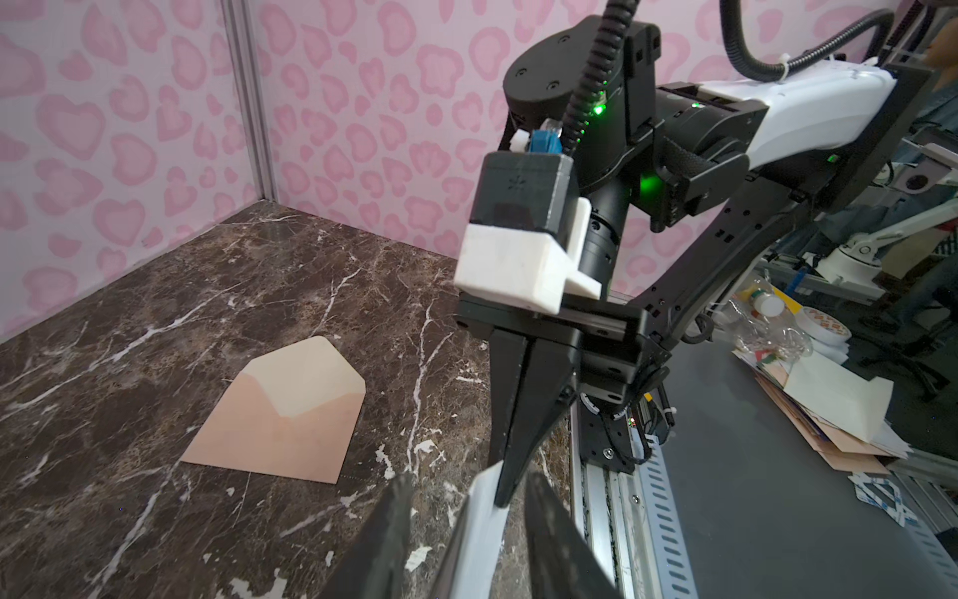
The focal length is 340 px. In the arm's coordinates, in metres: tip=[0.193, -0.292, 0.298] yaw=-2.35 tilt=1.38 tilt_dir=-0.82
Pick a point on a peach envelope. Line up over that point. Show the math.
Peach envelope: pixel (280, 415)
Going straight down, the gripper lands at: (433, 571)
Offset right in the picture ≈ -0.167 m
Offset up in the picture ≈ 0.199 m
Picture right, in the arm's axes = (cos(yaw), sin(yaw)) = (cos(-2.35), sin(-2.35)) = (-0.703, -0.711)
Picture up, in the arm's axes = (-sin(yaw), cos(yaw)) = (0.711, -0.703)
Move = offset right * picture right + offset up * picture up = -0.167 * (-0.703, -0.711) + 0.199 * (0.711, -0.703) = (0.259, -0.021) m
Goal = tip + move = (0.193, -0.292) + (0.259, -0.021) = (0.452, -0.313) m
Length of the move = sqrt(0.259^2 + (-0.021)^2) = 0.260 m
Lined up to begin with (within 0.02 m)? 0.260 >= 0.02, so no
